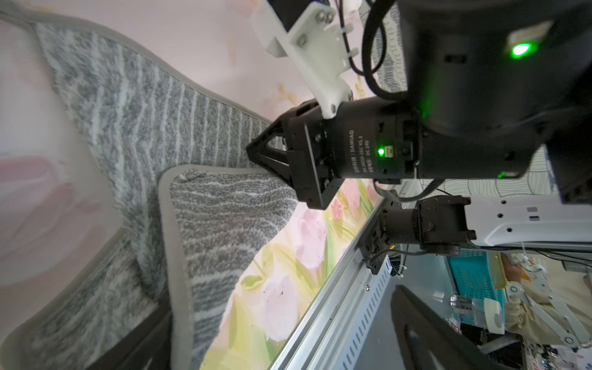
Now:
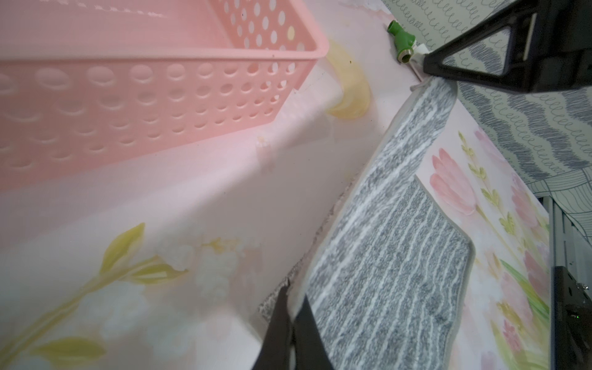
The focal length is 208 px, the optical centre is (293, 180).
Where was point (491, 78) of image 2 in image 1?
moved
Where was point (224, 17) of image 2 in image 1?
out of view
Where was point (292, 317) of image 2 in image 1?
on the gripper
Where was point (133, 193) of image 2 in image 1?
out of view
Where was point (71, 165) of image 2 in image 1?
out of view
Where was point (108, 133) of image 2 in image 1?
out of view
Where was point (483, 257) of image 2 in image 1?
hidden
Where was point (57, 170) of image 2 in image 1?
out of view
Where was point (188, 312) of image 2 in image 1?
out of view
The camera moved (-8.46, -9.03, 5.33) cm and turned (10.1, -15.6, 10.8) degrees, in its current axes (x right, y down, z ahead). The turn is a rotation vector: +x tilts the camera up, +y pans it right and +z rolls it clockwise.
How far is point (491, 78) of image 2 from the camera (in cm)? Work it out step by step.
Same point in image 1: it moved, so can't triangulate
Depth ≈ 19.5 cm
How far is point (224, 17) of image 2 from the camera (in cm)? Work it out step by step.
Same point in image 1: out of view, so can't triangulate
Depth ≈ 21.5 cm
